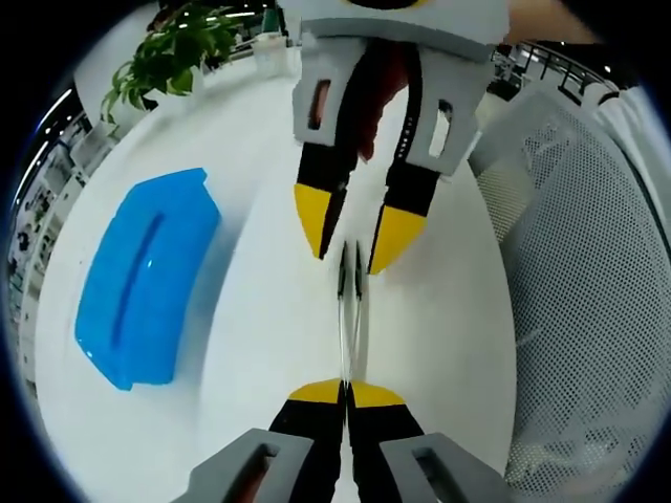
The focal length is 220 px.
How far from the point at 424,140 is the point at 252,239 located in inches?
5.57

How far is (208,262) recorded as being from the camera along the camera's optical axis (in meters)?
0.15

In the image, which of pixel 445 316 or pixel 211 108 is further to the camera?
pixel 211 108

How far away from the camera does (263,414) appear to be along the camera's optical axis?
0.365ft

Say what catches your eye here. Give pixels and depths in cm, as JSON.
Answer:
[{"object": "thin silver metal tweezers", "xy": [342, 283], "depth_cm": 14.4}, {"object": "white bench", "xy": [263, 315], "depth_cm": 13.9}]

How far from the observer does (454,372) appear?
0.405 feet

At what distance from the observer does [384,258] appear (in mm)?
117

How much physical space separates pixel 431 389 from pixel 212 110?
1.848ft

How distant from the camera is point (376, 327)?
0.14 metres

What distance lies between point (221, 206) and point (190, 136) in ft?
0.81

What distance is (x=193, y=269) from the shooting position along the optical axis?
0.14 meters

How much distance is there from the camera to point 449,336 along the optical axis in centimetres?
13.3

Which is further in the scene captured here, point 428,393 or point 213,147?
point 213,147

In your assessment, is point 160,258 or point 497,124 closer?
point 160,258

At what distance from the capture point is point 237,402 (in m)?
0.11

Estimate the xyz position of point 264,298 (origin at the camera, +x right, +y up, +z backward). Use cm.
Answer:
(-5.7, -1.7, -14.4)

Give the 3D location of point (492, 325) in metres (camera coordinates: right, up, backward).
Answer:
(0.106, -0.038, -0.136)

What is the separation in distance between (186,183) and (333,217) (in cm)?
13.6
